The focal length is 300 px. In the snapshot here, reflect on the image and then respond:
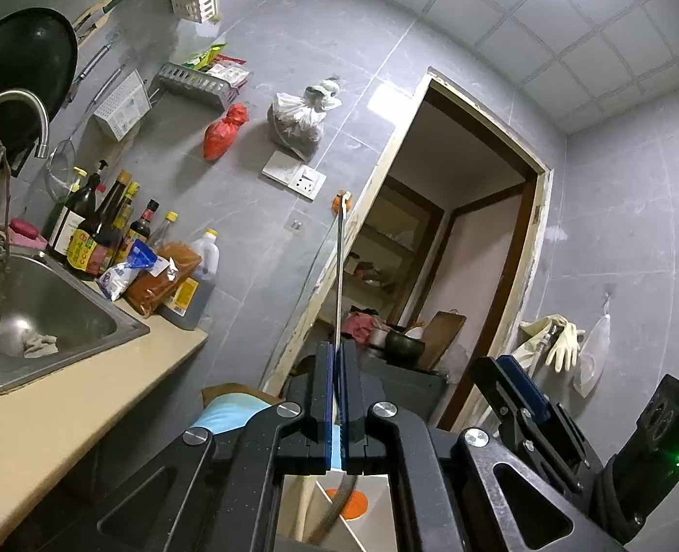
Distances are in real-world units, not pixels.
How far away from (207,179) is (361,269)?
160.7 centimetres

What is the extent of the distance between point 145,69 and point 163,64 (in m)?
0.080

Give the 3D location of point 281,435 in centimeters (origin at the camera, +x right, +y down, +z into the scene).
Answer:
(-1.6, 4.4, 7.4)

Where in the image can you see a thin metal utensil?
(339, 277)

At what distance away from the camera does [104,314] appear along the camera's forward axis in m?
0.433

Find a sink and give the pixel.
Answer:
(38, 305)

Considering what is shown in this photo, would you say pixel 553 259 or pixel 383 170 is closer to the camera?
pixel 383 170

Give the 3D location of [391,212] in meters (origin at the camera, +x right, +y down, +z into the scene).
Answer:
(0.418, -0.506, 2.349)

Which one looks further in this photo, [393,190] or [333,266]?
[393,190]

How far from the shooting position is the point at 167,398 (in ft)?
2.296

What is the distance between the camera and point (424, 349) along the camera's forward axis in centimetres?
157.8

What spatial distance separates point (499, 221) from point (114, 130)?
6.141ft

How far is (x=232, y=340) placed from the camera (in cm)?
76.2

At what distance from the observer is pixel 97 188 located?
0.525 m

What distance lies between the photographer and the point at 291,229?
0.812 metres

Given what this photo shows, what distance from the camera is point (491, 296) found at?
1401 millimetres

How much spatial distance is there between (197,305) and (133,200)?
0.381 meters

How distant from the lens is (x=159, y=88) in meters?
0.666

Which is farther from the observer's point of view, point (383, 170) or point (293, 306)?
point (383, 170)

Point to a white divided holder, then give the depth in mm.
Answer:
[368, 509], 148 mm
